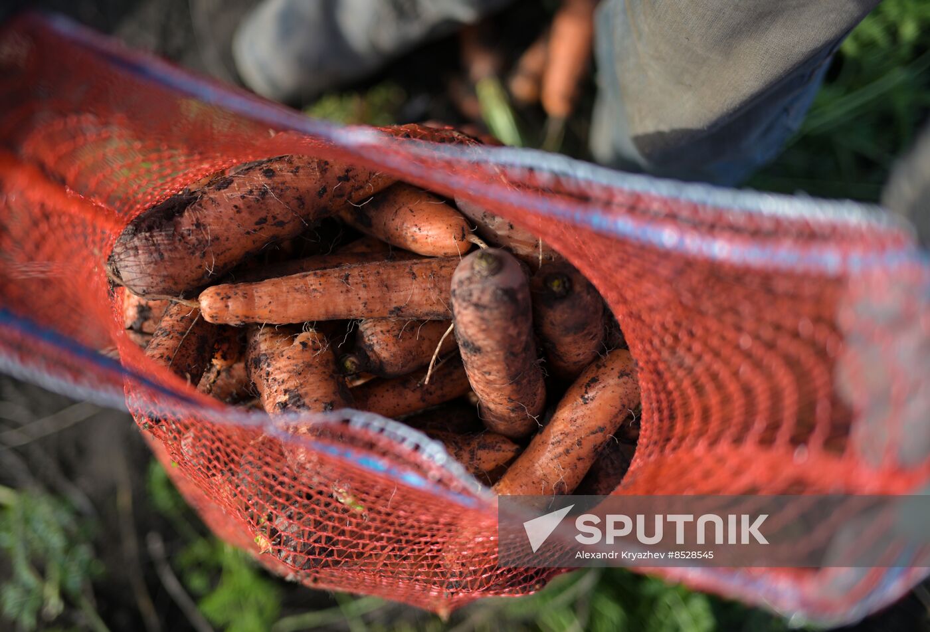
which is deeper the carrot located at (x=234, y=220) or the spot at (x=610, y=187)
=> carrot located at (x=234, y=220)
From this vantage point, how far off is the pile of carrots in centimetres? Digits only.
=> 44.2
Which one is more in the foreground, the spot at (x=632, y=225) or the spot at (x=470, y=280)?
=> spot at (x=632, y=225)
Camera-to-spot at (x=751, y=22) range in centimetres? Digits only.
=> 39.9
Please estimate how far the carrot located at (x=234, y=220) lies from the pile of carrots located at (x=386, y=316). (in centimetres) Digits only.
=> 10.5
